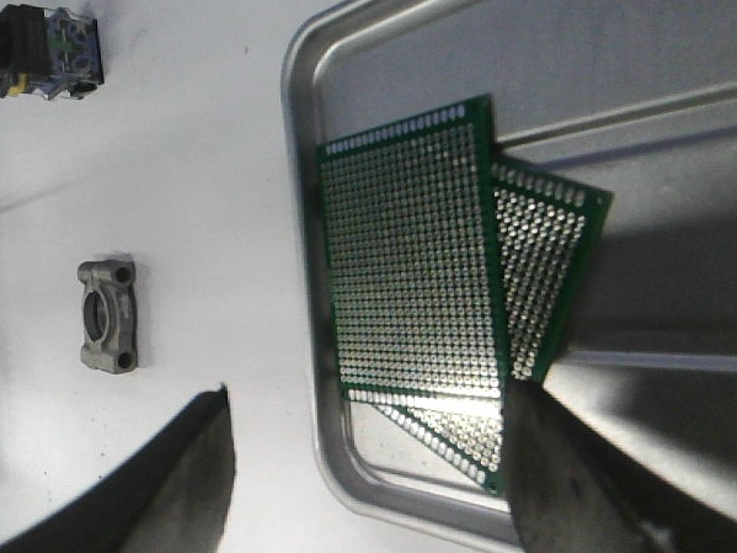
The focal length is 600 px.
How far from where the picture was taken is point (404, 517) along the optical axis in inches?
6.71

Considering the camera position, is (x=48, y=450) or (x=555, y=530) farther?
(x=48, y=450)

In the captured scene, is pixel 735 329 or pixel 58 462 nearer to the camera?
pixel 735 329

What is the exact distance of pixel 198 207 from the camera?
0.805ft

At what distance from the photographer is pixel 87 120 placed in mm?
306

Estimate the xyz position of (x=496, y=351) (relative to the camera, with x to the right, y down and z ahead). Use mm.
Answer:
(32, 19, 153)

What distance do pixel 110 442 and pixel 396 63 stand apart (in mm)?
253

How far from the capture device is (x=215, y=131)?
0.234 m

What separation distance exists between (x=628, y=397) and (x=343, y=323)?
85mm

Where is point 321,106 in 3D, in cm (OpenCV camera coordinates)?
(-1.5, -5.3, 18.9)

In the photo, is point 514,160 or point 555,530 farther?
point 514,160

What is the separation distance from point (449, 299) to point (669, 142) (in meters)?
0.063

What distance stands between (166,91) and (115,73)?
0.157 feet

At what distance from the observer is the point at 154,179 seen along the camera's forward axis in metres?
0.267

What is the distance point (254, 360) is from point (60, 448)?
8.22 inches

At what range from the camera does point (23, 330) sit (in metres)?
0.393

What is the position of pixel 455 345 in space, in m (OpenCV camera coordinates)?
(0.023, 0.018, 0.161)

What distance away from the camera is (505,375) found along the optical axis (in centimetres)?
15.2

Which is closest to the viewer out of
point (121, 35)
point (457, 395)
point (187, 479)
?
point (187, 479)

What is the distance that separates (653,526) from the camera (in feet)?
0.228

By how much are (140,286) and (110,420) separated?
3.24 inches

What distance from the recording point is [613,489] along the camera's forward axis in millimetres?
78

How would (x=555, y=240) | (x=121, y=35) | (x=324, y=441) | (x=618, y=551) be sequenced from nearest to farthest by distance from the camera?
(x=618, y=551) < (x=555, y=240) < (x=324, y=441) < (x=121, y=35)
